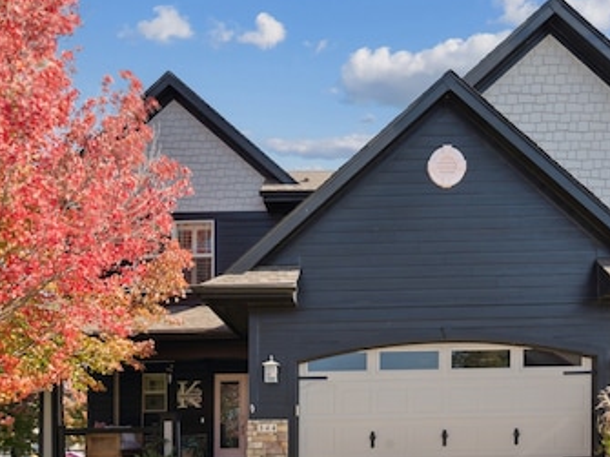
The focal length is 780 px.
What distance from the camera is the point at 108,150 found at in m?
12.9

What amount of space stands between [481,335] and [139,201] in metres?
6.04

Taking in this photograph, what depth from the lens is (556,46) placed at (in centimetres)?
1465

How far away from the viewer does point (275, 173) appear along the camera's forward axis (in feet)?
55.6

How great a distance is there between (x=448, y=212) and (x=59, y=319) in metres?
6.18

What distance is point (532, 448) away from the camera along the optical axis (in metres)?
12.3

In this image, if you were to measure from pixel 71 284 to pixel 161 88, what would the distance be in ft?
22.6

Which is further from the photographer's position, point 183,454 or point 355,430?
point 183,454

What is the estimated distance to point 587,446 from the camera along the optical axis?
12225mm

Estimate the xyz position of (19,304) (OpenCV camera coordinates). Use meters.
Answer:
(-4.04, 1.09, 11.40)

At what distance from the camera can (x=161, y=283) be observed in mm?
14082

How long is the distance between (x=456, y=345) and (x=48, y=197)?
6524 millimetres

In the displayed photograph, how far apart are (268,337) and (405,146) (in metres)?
3.77

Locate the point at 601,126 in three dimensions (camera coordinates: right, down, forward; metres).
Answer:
(5.54, -1.91, 14.24)

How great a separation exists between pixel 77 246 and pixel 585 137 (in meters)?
9.14

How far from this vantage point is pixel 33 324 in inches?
471

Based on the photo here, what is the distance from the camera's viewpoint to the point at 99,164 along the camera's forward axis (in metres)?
12.4

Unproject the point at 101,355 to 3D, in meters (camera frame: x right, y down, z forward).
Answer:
(-3.31, 2.09, 12.98)

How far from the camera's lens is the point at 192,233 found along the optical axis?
17.3 meters
